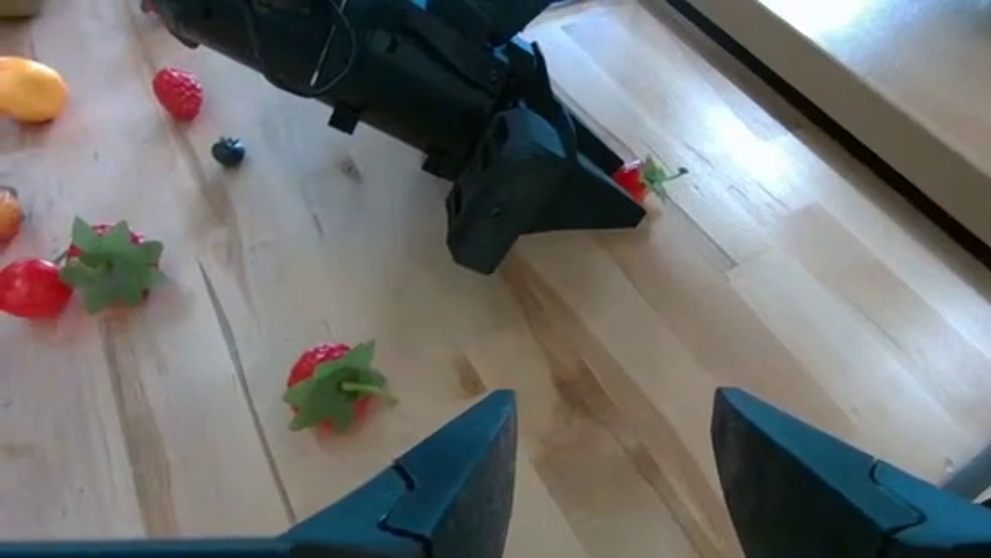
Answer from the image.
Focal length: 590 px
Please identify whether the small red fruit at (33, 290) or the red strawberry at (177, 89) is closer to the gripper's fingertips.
The small red fruit.

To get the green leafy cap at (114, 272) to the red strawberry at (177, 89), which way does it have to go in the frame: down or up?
Up.

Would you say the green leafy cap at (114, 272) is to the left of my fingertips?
Yes.

